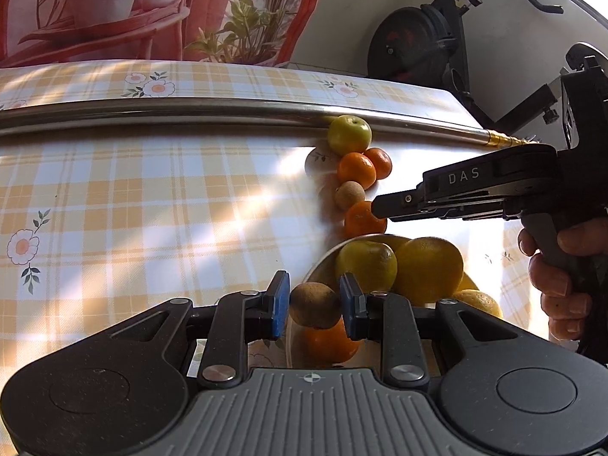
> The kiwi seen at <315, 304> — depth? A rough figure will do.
5 inches
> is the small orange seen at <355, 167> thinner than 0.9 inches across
no
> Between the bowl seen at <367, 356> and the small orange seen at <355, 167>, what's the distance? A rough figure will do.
7 inches
